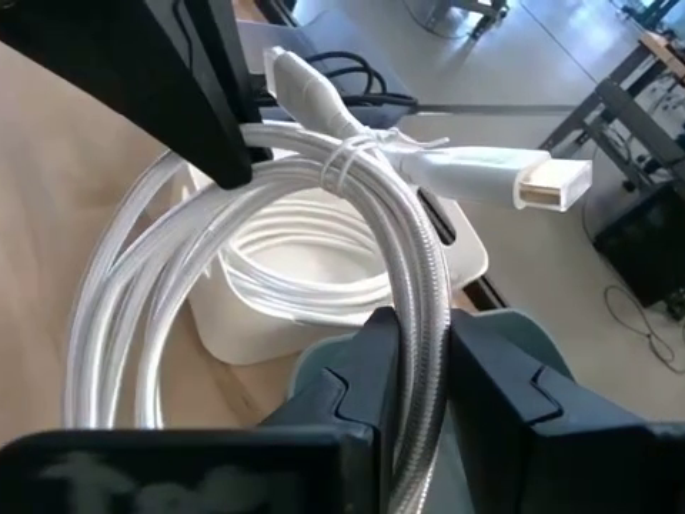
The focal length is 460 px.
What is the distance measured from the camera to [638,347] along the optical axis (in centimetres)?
218.7

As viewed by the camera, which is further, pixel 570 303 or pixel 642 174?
pixel 642 174

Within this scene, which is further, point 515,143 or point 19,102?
point 515,143

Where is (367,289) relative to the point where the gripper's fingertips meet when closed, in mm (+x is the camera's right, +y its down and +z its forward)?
(-6, 0, 160)

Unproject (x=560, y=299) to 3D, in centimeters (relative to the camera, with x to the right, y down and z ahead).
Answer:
(104.6, 20.2, 213.5)

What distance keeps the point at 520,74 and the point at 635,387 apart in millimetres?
2565

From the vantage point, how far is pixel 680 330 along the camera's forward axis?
2.460 meters

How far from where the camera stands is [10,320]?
253 mm

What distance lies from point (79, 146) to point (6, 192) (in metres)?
0.058

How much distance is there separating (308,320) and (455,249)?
142mm

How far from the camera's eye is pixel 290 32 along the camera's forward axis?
451mm

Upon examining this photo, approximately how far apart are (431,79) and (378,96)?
8.761 ft

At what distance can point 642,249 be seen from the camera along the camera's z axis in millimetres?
2380

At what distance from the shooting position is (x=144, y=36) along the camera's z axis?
0.104m

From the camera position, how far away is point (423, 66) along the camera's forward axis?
113.21 inches

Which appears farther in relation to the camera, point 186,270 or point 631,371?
point 631,371

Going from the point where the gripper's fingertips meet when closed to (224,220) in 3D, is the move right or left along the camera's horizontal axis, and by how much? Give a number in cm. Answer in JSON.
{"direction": "left", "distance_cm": 5.4}

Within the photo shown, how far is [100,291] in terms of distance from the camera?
13.6cm

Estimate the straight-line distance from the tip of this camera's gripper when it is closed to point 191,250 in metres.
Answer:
0.074

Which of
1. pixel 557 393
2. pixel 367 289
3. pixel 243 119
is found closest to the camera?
pixel 557 393

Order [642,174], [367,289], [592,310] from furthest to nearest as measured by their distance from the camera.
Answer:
[642,174] → [592,310] → [367,289]

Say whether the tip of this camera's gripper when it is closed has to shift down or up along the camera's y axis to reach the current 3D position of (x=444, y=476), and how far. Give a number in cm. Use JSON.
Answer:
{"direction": "down", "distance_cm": 12.4}

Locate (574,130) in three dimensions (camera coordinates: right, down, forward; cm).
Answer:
(159.1, -86.7, 303.0)

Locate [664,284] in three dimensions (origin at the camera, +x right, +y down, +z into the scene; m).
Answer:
(1.737, 0.151, 2.338)

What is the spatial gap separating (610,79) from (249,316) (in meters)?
3.119

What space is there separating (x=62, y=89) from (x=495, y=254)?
1999 mm

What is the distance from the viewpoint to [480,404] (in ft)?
0.266
